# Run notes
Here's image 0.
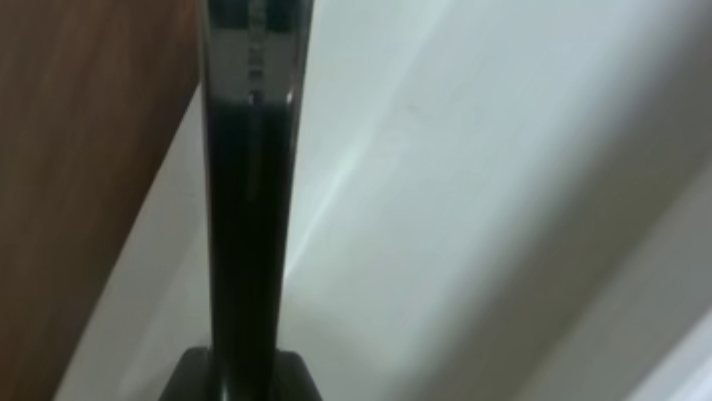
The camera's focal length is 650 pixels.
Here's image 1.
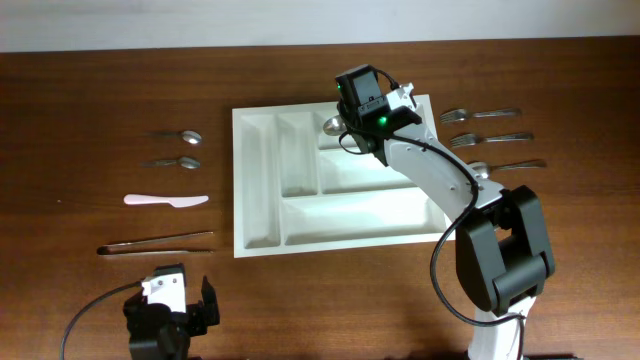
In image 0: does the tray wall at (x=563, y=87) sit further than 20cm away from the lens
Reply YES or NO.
NO
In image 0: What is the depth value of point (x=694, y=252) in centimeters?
16.3
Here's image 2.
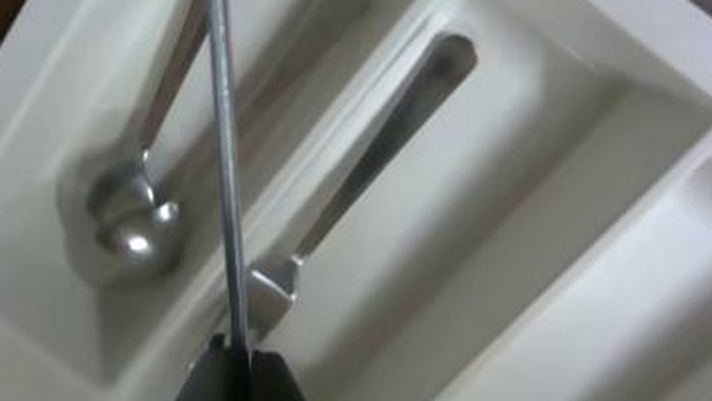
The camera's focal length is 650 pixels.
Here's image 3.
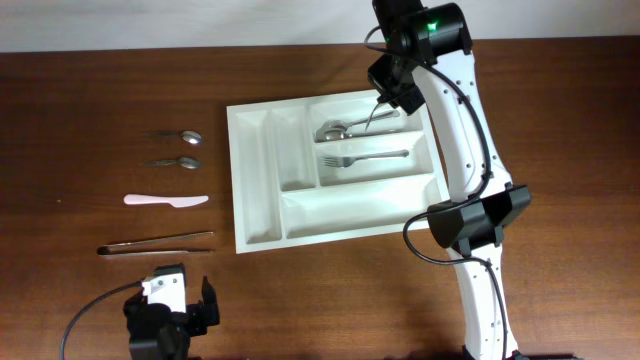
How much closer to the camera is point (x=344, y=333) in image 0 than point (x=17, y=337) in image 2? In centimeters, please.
6.4
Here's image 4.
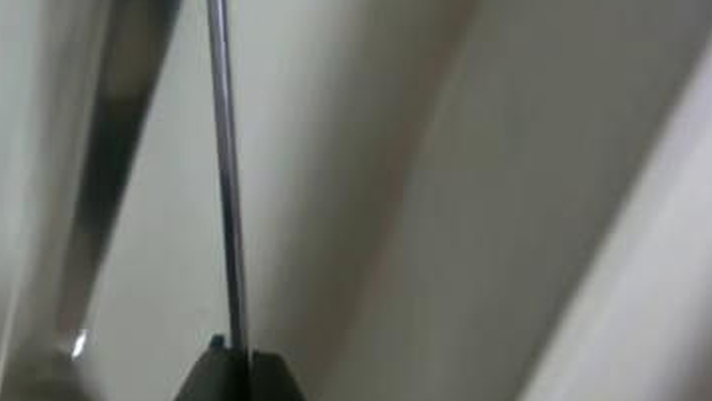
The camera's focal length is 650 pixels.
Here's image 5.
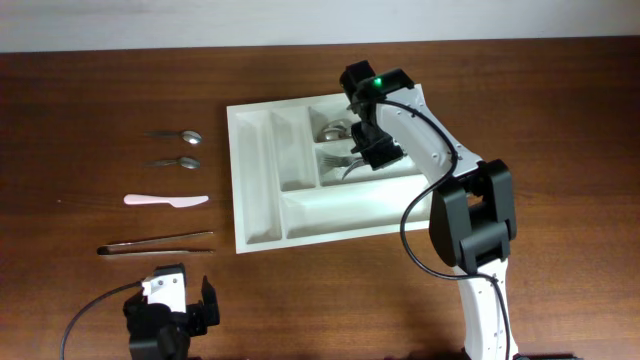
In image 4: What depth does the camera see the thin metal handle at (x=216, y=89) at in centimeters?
12.1
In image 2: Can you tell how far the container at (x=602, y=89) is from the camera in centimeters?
26.9
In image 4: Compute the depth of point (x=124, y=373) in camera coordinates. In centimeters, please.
14.3
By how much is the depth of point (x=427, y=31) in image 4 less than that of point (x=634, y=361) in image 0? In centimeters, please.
4.8
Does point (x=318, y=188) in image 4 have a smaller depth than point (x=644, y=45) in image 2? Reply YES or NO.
YES
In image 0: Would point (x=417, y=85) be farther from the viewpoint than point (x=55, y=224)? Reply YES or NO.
NO
